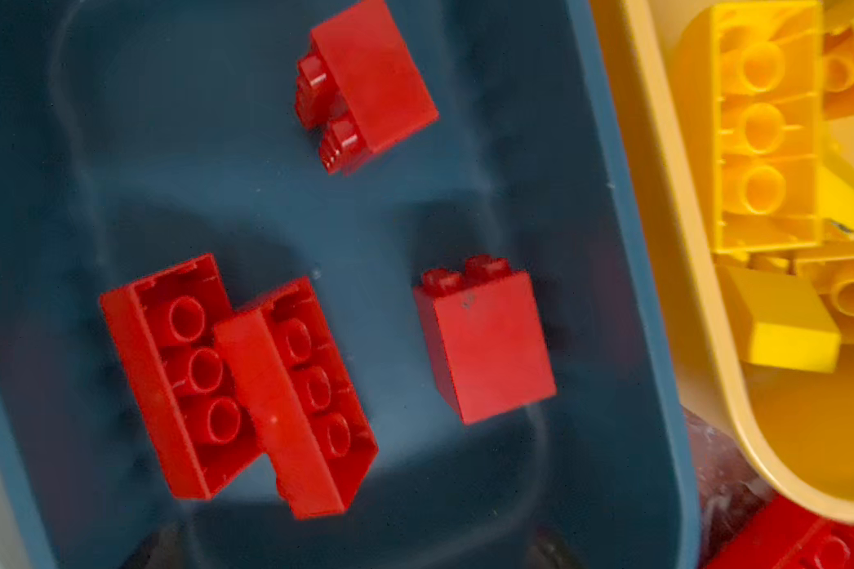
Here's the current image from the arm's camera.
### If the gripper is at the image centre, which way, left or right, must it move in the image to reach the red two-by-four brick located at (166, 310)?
left

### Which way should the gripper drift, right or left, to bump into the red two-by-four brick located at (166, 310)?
left

